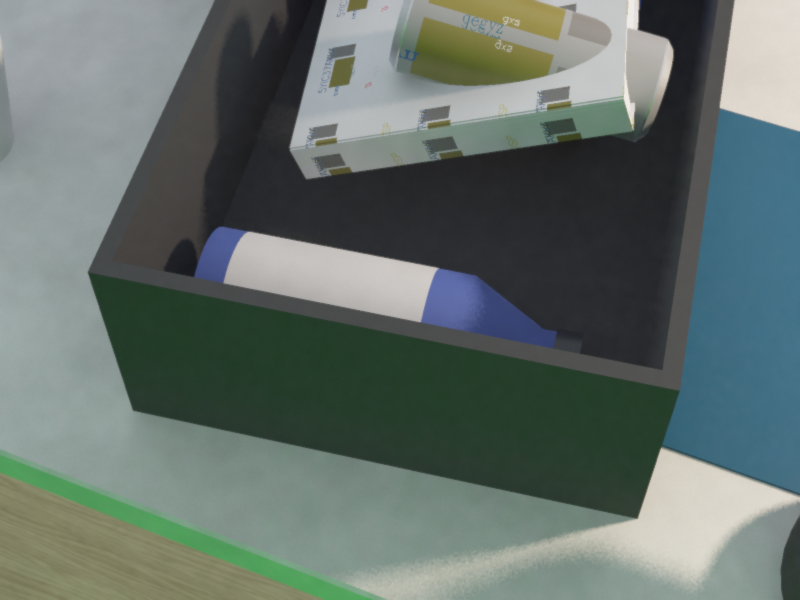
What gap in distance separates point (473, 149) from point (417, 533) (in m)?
0.190

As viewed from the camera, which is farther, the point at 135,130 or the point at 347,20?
the point at 135,130

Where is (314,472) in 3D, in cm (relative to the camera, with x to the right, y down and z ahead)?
(-4.3, 8.6, 66.2)

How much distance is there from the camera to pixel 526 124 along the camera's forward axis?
2.100 ft

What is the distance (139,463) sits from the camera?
0.665 meters

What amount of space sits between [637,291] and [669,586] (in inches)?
6.64

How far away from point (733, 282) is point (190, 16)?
0.380 meters

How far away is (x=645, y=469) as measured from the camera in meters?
0.607

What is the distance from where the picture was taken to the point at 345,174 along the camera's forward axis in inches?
30.30

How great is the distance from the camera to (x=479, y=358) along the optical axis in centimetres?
56.5

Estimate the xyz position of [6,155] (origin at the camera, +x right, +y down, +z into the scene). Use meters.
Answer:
(-0.231, -0.085, 0.782)

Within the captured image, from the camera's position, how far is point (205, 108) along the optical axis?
0.677m

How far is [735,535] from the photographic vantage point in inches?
25.26

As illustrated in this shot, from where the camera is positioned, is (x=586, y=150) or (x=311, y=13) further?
(x=311, y=13)

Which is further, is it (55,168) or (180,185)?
(55,168)

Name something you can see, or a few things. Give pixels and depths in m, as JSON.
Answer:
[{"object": "can", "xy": [521, 48], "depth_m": 0.642}]

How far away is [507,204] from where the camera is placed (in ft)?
2.482

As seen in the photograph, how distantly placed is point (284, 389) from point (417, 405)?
0.214 feet
